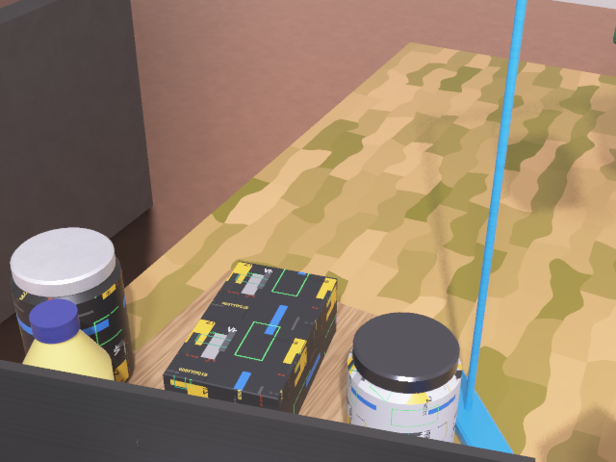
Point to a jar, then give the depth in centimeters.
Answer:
[404, 376], 58.9 centimeters

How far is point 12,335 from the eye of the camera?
227.3 cm

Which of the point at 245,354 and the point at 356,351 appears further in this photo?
the point at 245,354

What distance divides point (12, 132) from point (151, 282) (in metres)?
1.48

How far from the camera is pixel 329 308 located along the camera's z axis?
749 millimetres

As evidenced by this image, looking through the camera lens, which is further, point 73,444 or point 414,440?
point 73,444

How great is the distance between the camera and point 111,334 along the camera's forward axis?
0.69m

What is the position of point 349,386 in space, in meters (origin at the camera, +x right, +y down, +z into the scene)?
(0.030, 0.112, 0.627)

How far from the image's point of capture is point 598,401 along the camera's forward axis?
2.344 ft

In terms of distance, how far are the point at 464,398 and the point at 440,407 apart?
0.329 ft

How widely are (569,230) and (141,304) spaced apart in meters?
0.46

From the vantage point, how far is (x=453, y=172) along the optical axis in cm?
104.7

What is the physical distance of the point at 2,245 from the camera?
2.24 metres

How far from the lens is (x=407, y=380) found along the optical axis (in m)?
0.59

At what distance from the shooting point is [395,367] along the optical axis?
0.60m

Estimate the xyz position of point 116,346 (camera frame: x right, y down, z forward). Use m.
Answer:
(-0.153, 0.093, 0.698)

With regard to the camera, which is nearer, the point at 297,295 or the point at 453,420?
the point at 453,420

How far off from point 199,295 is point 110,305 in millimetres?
171

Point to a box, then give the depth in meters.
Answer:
(259, 339), 0.689 meters
